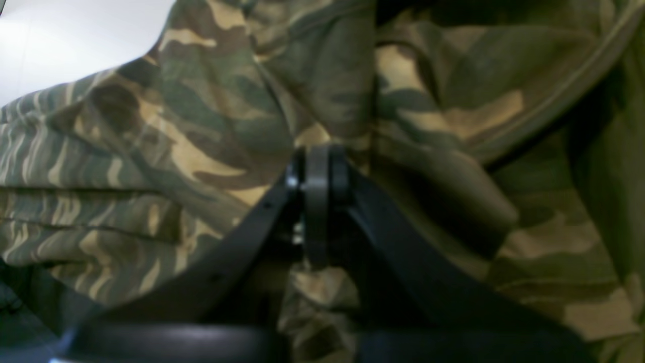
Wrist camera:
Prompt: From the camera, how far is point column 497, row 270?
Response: 11.3 centimeters.

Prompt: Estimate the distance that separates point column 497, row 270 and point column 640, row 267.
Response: approx 4.3 centimeters

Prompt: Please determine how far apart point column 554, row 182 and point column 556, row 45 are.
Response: approx 5.3 centimeters

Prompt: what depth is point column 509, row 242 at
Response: About 11.1 centimeters.

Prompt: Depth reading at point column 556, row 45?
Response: It's about 10.5 centimeters away.

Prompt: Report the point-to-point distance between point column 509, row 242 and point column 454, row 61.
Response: It's about 8.0 centimeters.

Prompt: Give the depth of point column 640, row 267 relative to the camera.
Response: 9.3 centimeters from the camera.

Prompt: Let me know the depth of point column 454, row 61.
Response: Close to 12.1 centimeters.

